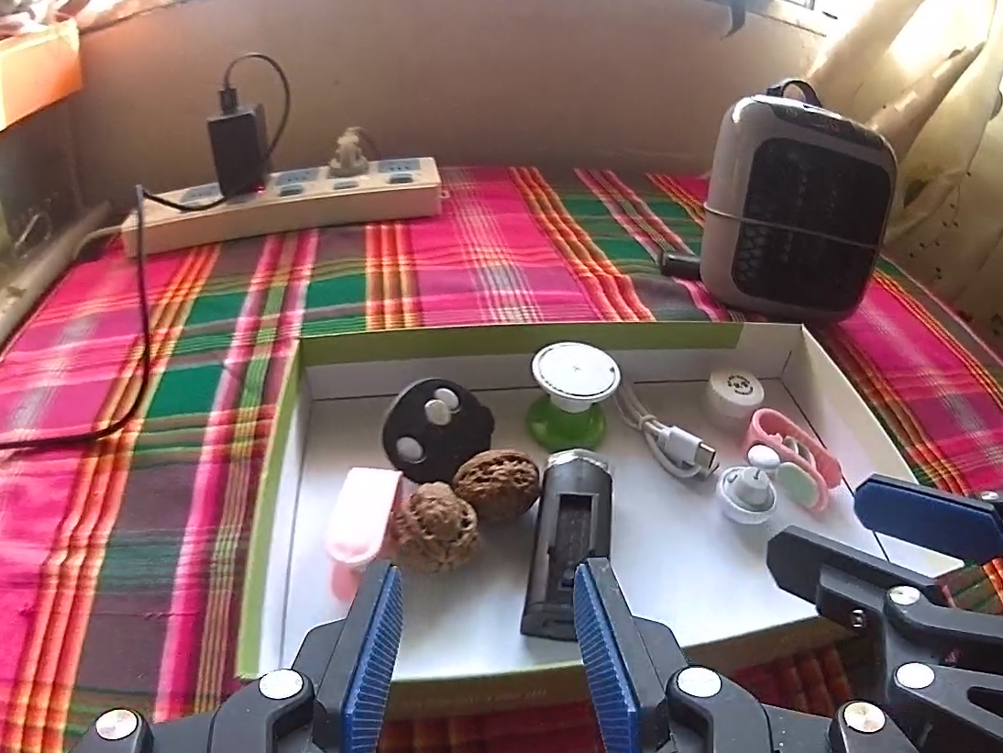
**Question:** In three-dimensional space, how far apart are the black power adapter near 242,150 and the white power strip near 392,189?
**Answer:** approximately 4.7in

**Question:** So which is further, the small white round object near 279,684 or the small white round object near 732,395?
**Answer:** the small white round object near 732,395

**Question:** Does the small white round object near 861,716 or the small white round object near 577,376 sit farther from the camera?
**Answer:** the small white round object near 577,376

